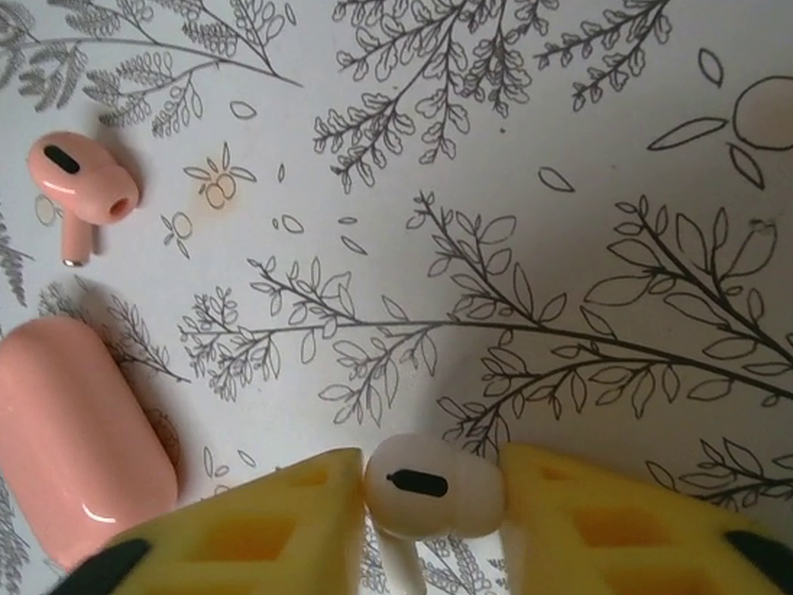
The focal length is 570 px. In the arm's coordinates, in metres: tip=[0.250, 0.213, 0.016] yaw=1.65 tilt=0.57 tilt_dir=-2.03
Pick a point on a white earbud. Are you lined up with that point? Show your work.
White earbud: at (427, 481)
Where the gripper would land: (435, 472)
Error right in the picture: about 0.004 m
Error up in the picture: about 0.006 m
Picture right, in the arm's axes = (cos(yaw), sin(yaw)) = (cos(1.65), sin(1.65)) = (-0.079, 0.997)
Picture up, in the arm's axes = (-sin(yaw), cos(yaw)) = (-0.997, -0.079)
Move = error right * picture right + error up * picture up = 0.004 * (-0.079, 0.997) + 0.006 * (-0.997, -0.079) = (-0.006, 0.004) m
Target = tip + move = (0.250, 0.213) + (-0.006, 0.004) = (0.244, 0.217) m
Length of the move = sqrt((-0.006)^2 + 0.004^2) = 0.007 m
Lined up (within 0.02 m)? 0.007 < 0.02, so yes
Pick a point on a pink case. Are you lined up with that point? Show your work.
Pink case: at (65, 443)
Where the gripper would land: (435, 472)
Error right in the picture: about -0.083 m
Error up in the picture: about -0.007 m (measured in the arm's xy plane; from this camera angle, the point appears above the landing spot)
Picture right, in the arm's axes = (cos(yaw), sin(yaw)) = (cos(1.65), sin(1.65)) = (-0.079, 0.997)
Picture up, in the arm's axes = (-sin(yaw), cos(yaw)) = (-0.997, -0.079)
Move = error right * picture right + error up * picture up = -0.083 * (-0.079, 0.997) + (-0.007) * (-0.997, -0.079) = (0.014, -0.082) m
Target = tip + move = (0.250, 0.213) + (0.014, -0.082) = (0.264, 0.131) m
Length of the move = sqrt(0.014^2 + (-0.082)^2) = 0.083 m
Lined up (within 0.02 m)? 0.083 >= 0.02, so no
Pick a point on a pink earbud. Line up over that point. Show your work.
Pink earbud: at (84, 181)
Where the gripper would land: (435, 472)
Error right in the picture: about -0.077 m
Error up in the picture: about 0.048 m
Picture right, in the arm's axes = (cos(yaw), sin(yaw)) = (cos(1.65), sin(1.65)) = (-0.079, 0.997)
Picture up, in the arm's axes = (-sin(yaw), cos(yaw)) = (-0.997, -0.079)
Move = error right * picture right + error up * picture up = -0.077 * (-0.079, 0.997) + 0.048 * (-0.997, -0.079) = (-0.042, -0.081) m
Target = tip + move = (0.250, 0.213) + (-0.042, -0.081) = (0.208, 0.132) m
Length of the move = sqrt((-0.042)^2 + (-0.081)^2) = 0.091 m
Lined up before the move (within 0.02 m)? 0.091 >= 0.02, so no
